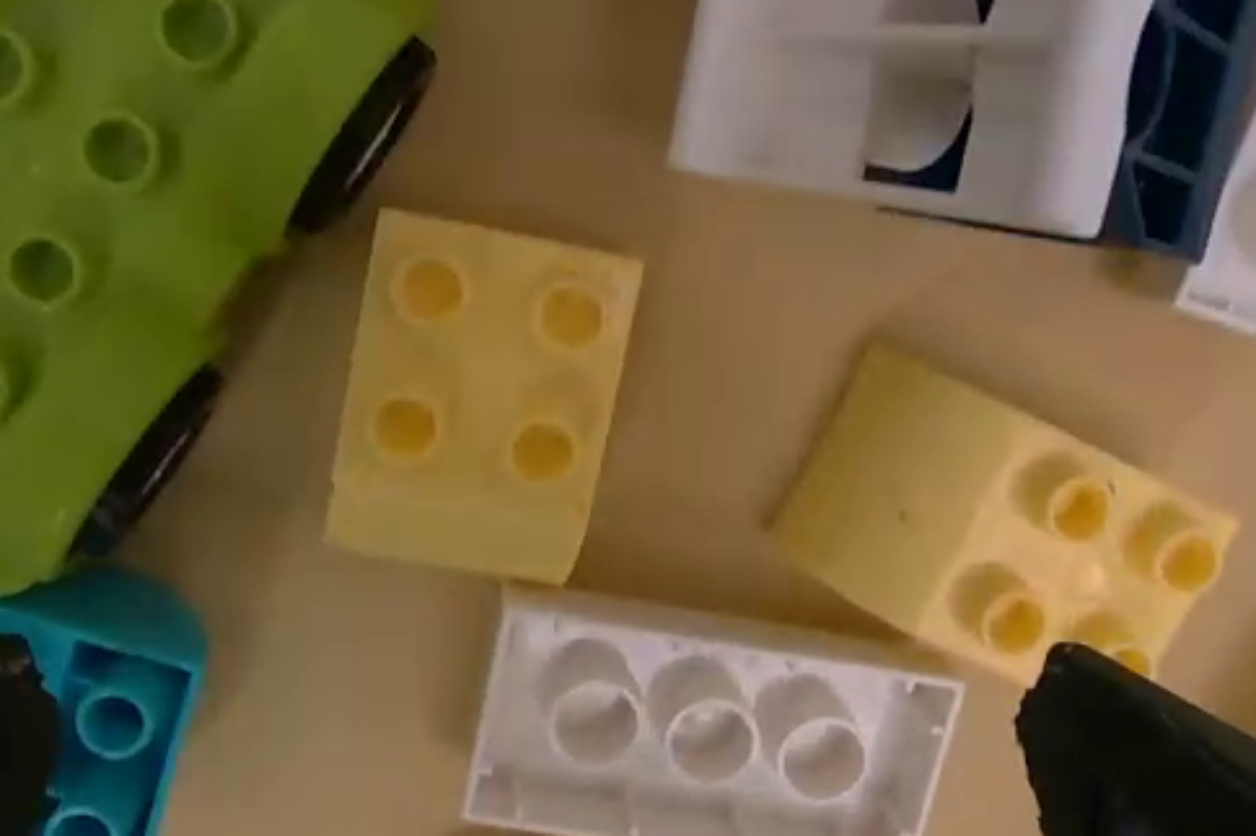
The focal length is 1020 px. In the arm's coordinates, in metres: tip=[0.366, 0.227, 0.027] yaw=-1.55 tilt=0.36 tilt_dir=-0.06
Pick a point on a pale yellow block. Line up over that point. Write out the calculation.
Pale yellow block: at (488, 394)
Going straight down, the gripper lands at: (526, 574)
Gap right in the image ≈ -0.004 m
Gap up in the image ≈ 0.024 m
Image right, in the arm's axes = (cos(yaw), sin(yaw)) = (cos(-1.55), sin(-1.55)) = (0.021, -1.000)
Image up, in the arm's axes = (-sin(yaw), cos(yaw)) = (1.000, 0.021)
Move = gap right · image right + gap up · image up = -0.004 · (0.021, -1.000) + 0.024 · (1.000, 0.021) = (0.024, 0.005) m
Target = tip + move = (0.366, 0.227) + (0.024, 0.005) = (0.390, 0.232) m
Length of the move = √(0.024² + 0.005²) = 0.025 m
Lined up before the move (within 0.02 m)? 0.025 ≥ 0.02, so no
